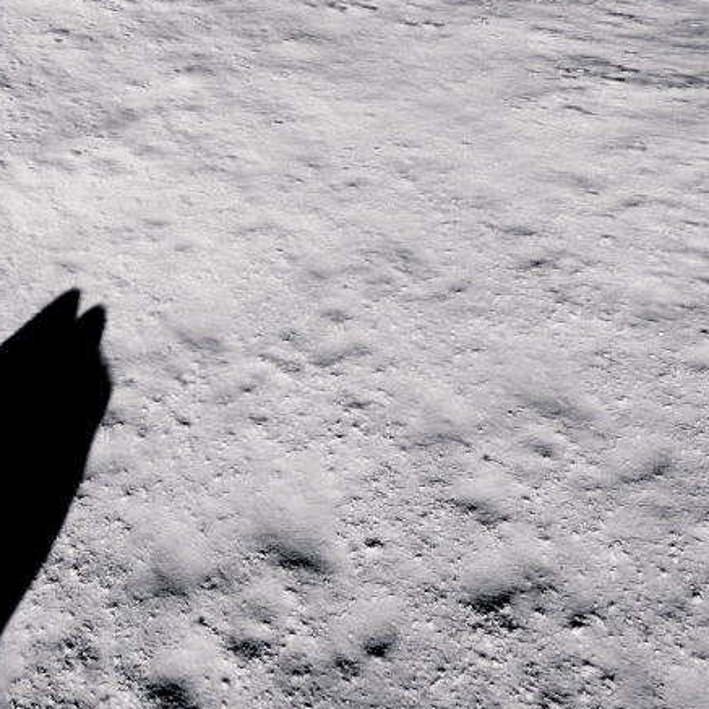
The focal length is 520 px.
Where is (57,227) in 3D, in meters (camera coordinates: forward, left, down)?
(11.31, 6.89, -2.94)

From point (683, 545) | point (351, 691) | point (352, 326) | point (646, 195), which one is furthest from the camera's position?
point (646, 195)

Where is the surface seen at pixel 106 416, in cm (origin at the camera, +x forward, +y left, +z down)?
(836, 408, 98)

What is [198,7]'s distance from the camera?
1808 cm

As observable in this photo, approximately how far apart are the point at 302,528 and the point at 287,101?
12.1 meters

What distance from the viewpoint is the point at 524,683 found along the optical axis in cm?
586

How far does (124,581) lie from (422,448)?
4.31 metres

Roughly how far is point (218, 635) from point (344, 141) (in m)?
11.1

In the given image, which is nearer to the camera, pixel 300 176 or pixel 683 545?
pixel 683 545

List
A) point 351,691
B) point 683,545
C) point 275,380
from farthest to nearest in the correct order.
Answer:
point 275,380, point 683,545, point 351,691

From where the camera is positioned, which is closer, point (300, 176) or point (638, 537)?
point (638, 537)

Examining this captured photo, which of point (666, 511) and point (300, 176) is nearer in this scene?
point (666, 511)

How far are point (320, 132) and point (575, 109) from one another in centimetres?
662

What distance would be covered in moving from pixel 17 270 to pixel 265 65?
1000cm

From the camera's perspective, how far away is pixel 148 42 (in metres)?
16.3

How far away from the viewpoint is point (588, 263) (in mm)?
9735

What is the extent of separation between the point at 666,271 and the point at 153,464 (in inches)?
361

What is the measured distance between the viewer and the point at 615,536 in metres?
6.75

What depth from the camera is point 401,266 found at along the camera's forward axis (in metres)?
10.1

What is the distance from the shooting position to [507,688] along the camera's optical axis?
5.85 meters

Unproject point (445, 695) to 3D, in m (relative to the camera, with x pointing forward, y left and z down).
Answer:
(5.86, -0.91, 3.48)

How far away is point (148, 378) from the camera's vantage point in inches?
347

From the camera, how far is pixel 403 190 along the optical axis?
11699mm
